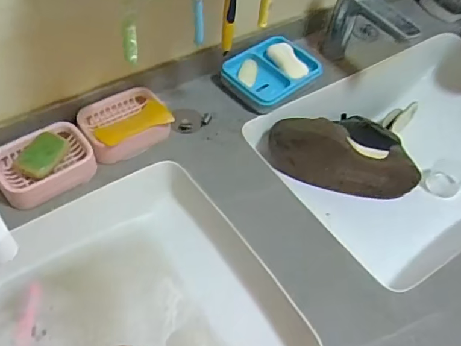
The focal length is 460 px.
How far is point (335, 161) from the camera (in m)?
0.755
